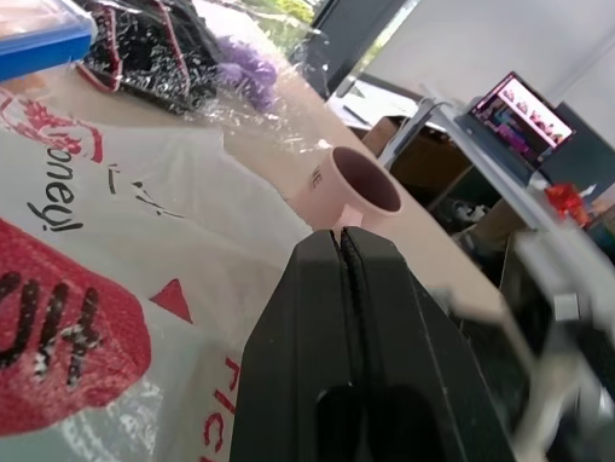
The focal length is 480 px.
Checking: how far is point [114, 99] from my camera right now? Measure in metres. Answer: 0.379
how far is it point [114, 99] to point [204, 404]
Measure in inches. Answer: 14.1
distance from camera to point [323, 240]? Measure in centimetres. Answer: 8.9
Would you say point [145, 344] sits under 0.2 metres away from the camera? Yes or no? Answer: Yes.
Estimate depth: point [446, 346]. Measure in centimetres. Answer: 6.5
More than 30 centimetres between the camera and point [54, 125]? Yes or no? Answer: No.
